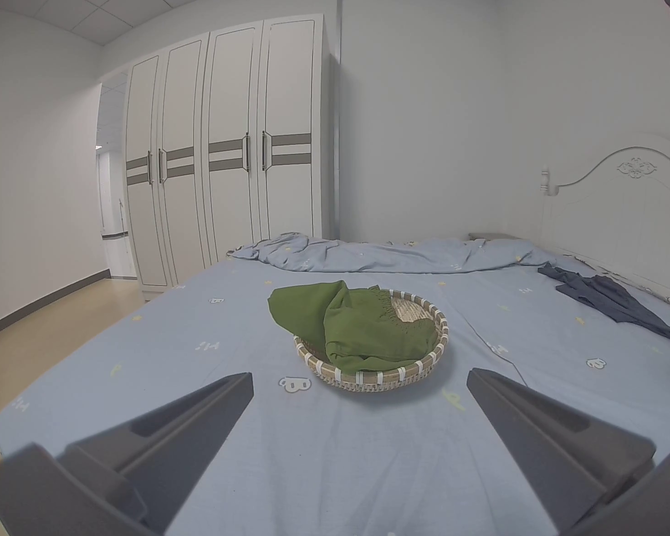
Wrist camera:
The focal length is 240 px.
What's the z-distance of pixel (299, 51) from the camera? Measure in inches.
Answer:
Around 44.0 in.
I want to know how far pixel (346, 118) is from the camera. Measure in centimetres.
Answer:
168.3 cm, roughly.
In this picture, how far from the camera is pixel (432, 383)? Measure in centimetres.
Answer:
Depth: 34.3 cm.
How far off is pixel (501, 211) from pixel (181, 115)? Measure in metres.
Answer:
Approximately 2.662 m.
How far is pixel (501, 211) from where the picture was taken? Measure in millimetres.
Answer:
Roughly 1775 mm from the viewpoint.
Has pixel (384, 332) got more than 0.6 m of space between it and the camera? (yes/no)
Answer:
No
